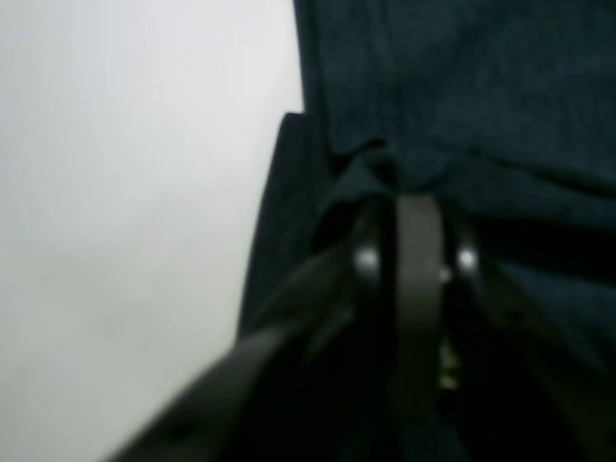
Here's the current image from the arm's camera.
Less than 0.17 meters from the camera: is that where the spot at x=208, y=405 is?
Answer:
yes
Report the depth value at the spot at x=221, y=429. Measure in meters. Leave out the unit.
Answer:
0.063
which one closer to camera, the spot at x=48, y=449 or the spot at x=41, y=101?
Answer:
spot at x=48, y=449
From this vantage point, how far off is the spot at x=44, y=325 in meters? Leave out the unit.
Answer:
0.151
Tell me if the spot at x=283, y=188 is beyond 0.07 meters from the camera.
Answer:
yes
i need the depth for the spot at x=315, y=43
Measure in meters. Leave out the unit.
Answer:
0.151
how far between the spot at x=221, y=429 and the spot at x=48, y=449
Measure in meters. Leave out the unit.
Answer:
0.101
How far apart, point to point, are the spot at x=41, y=101 and the spot at x=44, y=325 in meters? Leave out the unit.
Answer:
0.063
